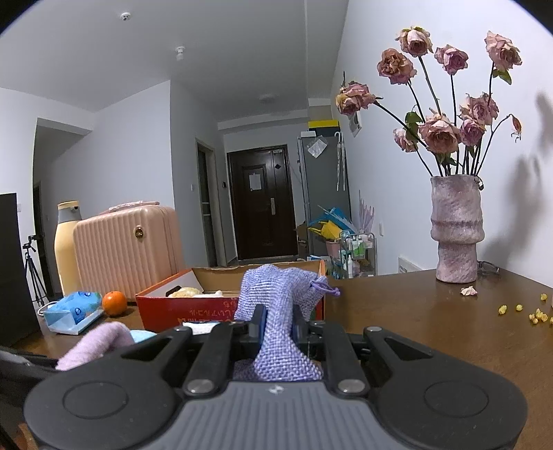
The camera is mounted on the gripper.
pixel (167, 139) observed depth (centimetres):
255.0
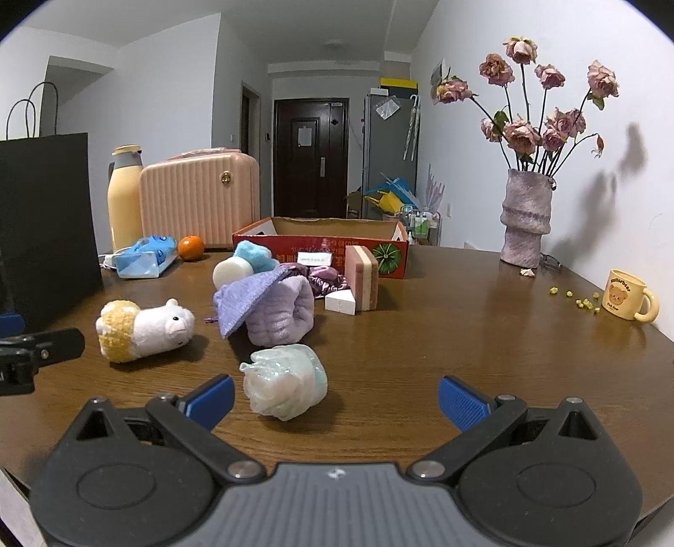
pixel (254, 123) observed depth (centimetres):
360.0
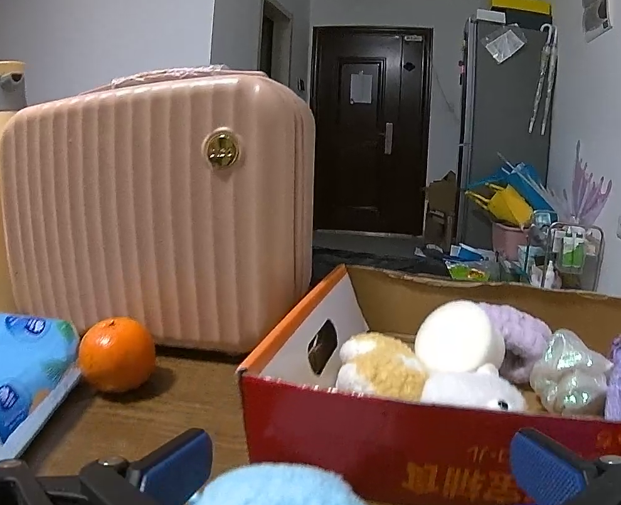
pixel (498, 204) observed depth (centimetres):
237.9
